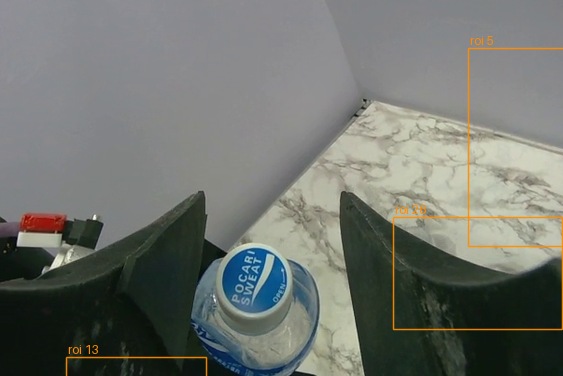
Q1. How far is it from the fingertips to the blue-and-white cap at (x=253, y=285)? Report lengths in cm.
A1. Approx. 3.2 cm.

